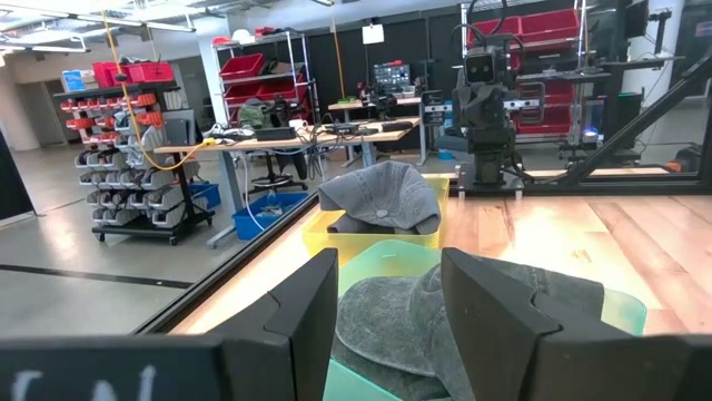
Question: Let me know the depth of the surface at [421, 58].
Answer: Approximately 473.4 cm

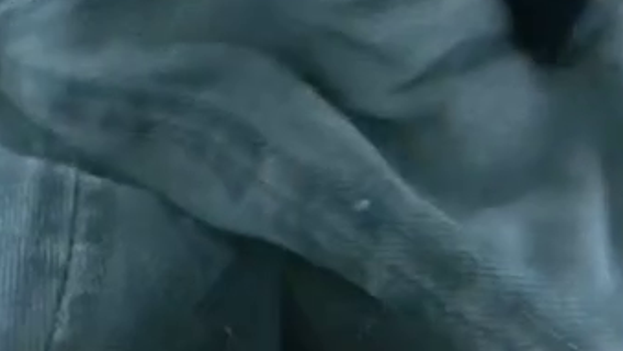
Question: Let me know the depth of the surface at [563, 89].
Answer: Approximately 14.1 cm

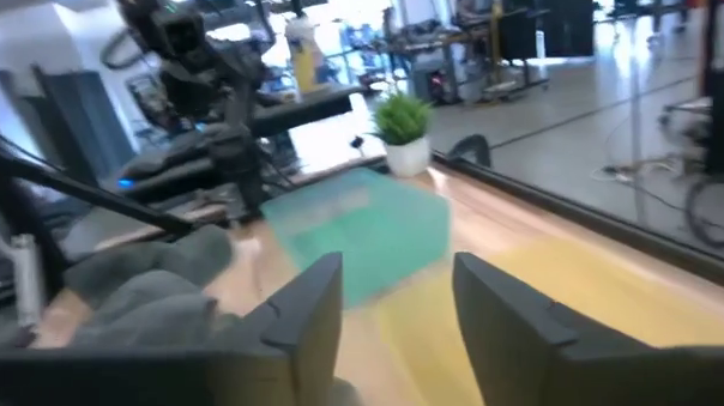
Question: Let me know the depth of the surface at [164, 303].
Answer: Approximately 42.2 cm

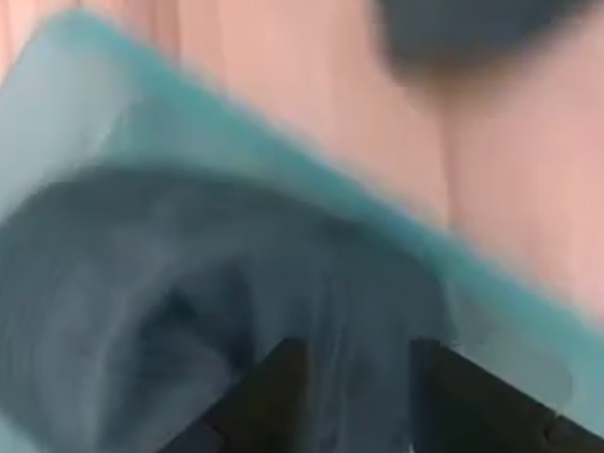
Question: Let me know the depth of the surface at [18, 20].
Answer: Approximately 31.9 cm

